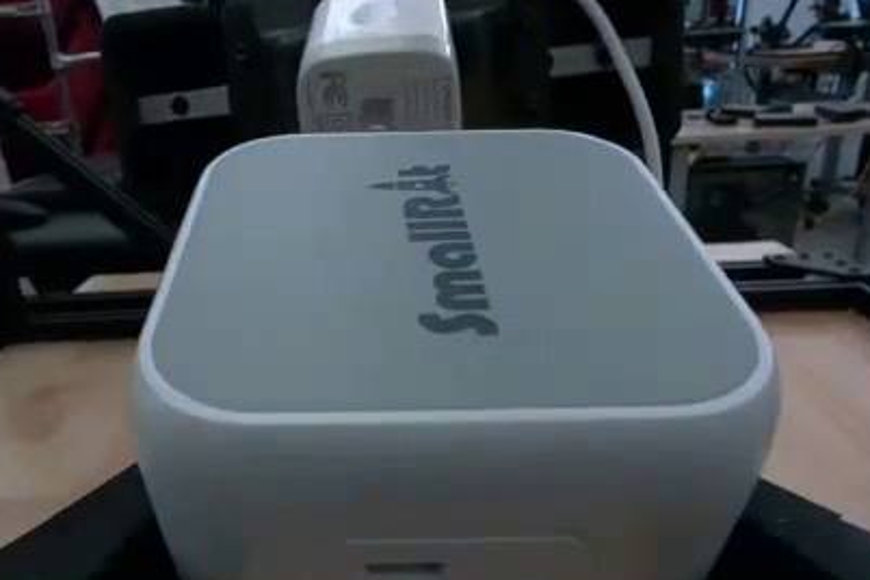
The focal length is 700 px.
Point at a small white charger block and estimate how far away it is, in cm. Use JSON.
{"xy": [377, 68], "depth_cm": 14.9}
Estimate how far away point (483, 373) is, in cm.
6.6
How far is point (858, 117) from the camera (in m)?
2.410
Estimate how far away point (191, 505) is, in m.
0.065
